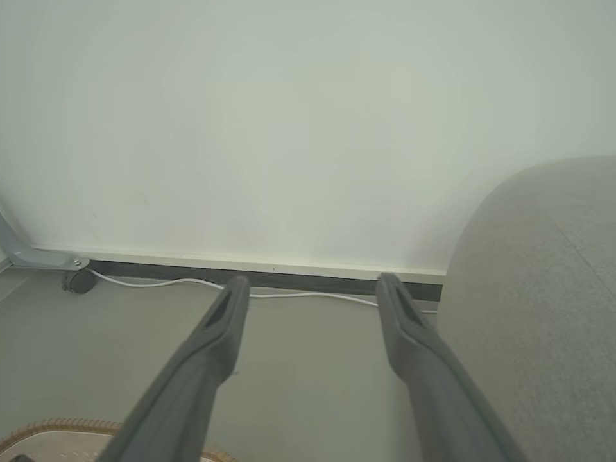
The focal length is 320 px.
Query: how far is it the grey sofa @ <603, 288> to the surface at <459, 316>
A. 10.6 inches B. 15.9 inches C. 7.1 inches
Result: C. 7.1 inches
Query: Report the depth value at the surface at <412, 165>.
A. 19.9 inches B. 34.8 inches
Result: A. 19.9 inches
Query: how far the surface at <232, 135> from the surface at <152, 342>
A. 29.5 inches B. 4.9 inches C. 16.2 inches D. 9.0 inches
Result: C. 16.2 inches
